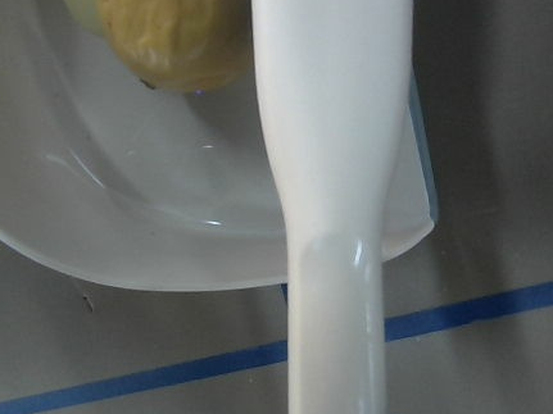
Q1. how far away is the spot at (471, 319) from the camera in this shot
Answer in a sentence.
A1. Relative to the camera, the spot at (471, 319) sits at a depth of 0.235 metres.

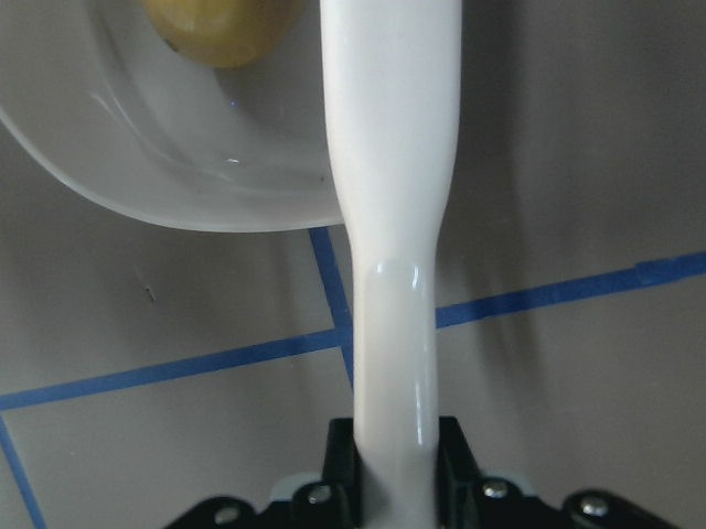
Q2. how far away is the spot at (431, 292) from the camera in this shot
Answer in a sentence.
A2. Relative to the camera, the spot at (431, 292) sits at a depth of 0.152 metres.

